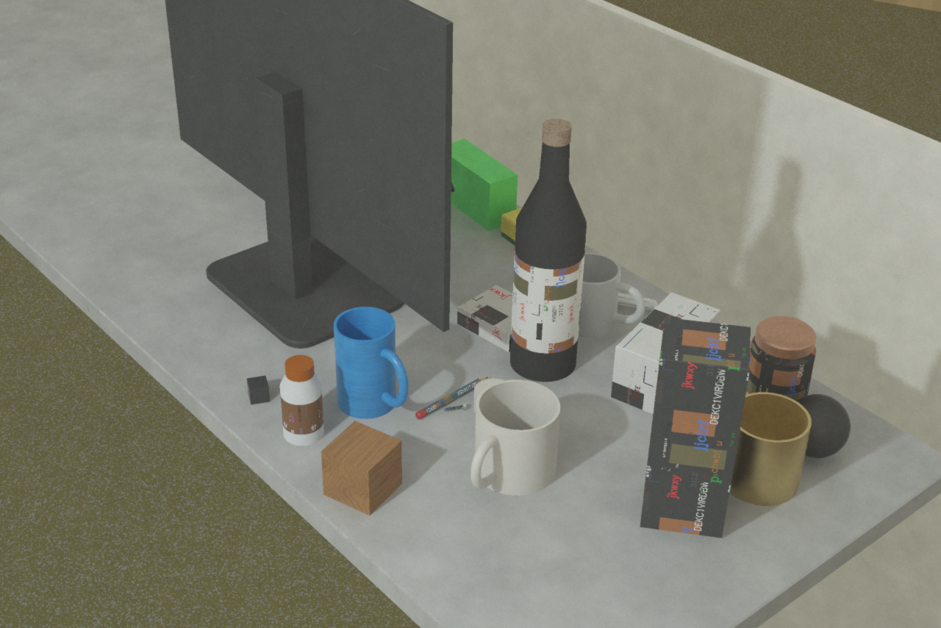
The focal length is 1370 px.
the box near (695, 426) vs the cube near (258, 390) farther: The cube
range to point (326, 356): 5.2 feet
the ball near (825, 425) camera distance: 4.6 feet
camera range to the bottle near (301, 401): 4.6 feet
